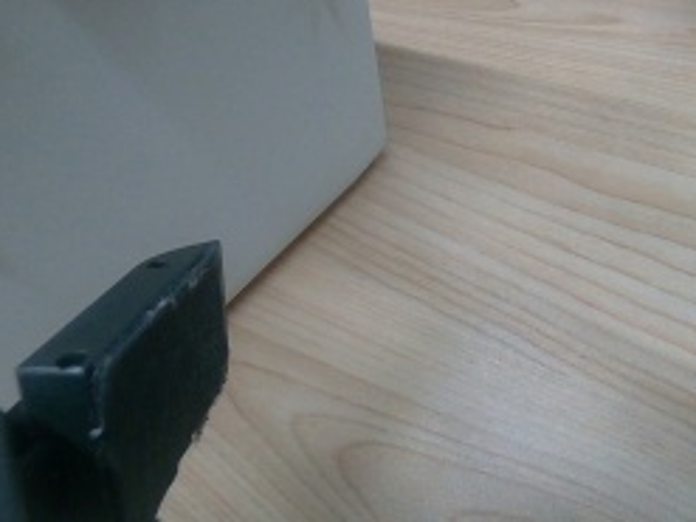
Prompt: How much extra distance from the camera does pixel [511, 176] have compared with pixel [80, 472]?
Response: about 12.9 cm

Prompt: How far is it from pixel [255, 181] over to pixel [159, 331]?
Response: about 9.3 cm

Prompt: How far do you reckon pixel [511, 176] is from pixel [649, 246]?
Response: about 5.1 cm

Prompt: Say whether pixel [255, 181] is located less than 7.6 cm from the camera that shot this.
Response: no

